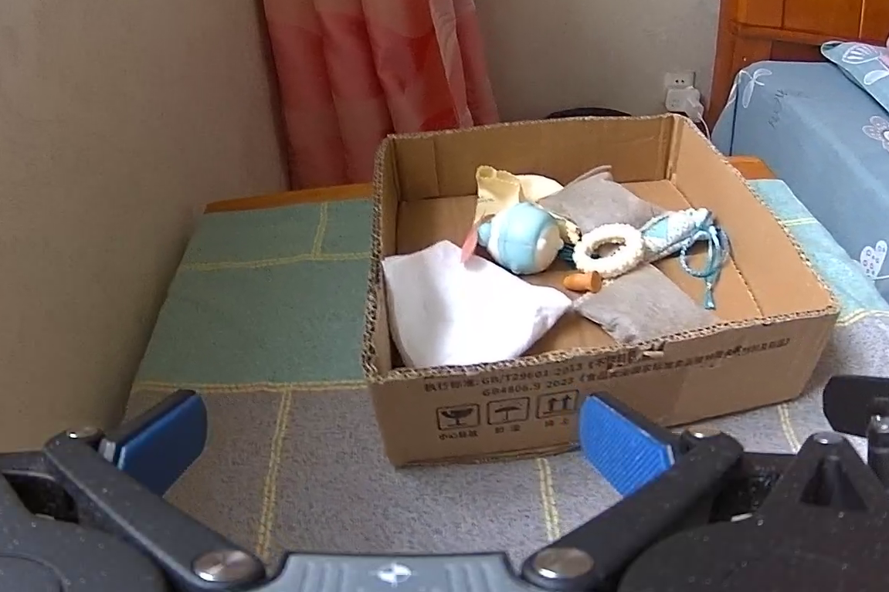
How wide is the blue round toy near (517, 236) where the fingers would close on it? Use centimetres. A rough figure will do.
About 5 cm across.
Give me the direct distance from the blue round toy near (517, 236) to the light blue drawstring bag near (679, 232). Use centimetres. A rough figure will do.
12 cm or so.
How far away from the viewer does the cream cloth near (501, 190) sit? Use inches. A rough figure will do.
18 in.
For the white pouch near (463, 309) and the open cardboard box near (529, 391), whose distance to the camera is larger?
Farther: the white pouch
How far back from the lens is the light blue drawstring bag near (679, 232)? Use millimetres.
It's roughly 368 mm from the lens.
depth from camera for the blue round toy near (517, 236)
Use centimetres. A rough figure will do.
Around 36 cm.
